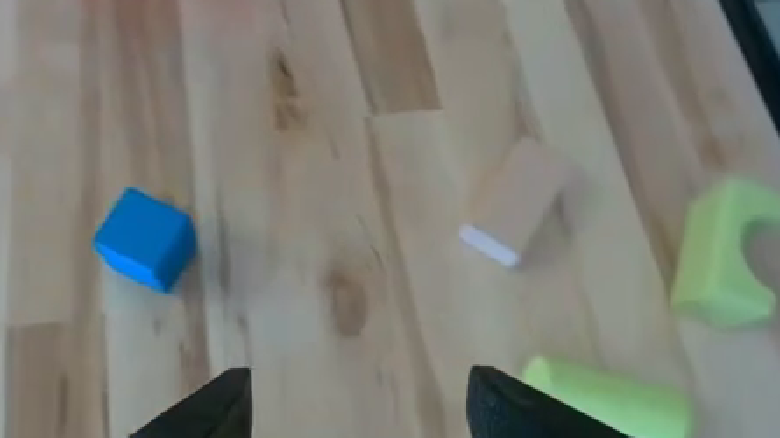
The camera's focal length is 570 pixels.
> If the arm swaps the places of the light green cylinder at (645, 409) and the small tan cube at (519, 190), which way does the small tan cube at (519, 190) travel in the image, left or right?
right
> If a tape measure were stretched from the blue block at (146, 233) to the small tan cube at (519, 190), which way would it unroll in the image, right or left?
right
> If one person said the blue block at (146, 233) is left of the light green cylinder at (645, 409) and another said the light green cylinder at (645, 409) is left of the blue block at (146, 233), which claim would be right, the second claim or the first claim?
the first claim
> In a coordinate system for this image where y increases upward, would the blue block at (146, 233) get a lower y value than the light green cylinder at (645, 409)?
no
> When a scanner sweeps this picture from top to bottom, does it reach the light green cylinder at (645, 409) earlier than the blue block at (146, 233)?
no
